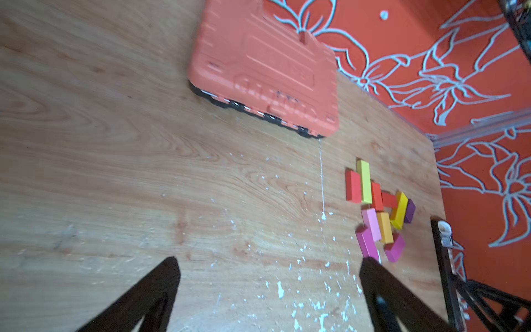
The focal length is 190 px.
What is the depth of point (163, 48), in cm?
27.3
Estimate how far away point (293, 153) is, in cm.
34.9
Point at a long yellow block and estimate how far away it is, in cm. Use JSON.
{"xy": [399, 211], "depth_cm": 45.2}
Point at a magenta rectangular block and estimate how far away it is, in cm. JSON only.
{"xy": [367, 213], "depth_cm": 39.5}
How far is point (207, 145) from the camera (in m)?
0.272
